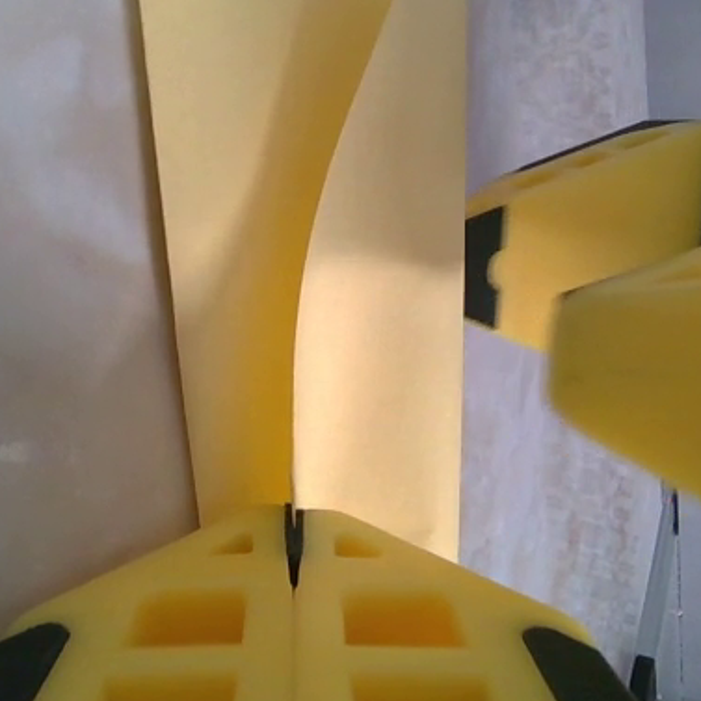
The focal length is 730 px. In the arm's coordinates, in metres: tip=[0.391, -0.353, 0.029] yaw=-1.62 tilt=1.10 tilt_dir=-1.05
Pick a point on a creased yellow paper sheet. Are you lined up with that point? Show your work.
Creased yellow paper sheet: pixel (266, 199)
Going straight down, the gripper lands at: (219, 533)
Error right in the image ≈ 0.006 m
Error up in the image ≈ 0.047 m
Image right, in the arm's axes = (cos(yaw), sin(yaw)) = (cos(-1.62), sin(-1.62)) = (-0.049, -0.999)
Image up, in the arm's axes = (-sin(yaw), cos(yaw)) = (0.999, -0.049)
Move = error right × image right + error up × image up = 0.006 × (-0.049, -0.999) + 0.047 × (0.999, -0.049) = (0.047, -0.008) m
Goal = tip + move = (0.391, -0.353) + (0.047, -0.008) = (0.438, -0.361) m
Distance to move = √(0.047² + (-0.008)²) = 0.048 m
Lined up (within 0.02 m)? 0.048 ≥ 0.02, so no
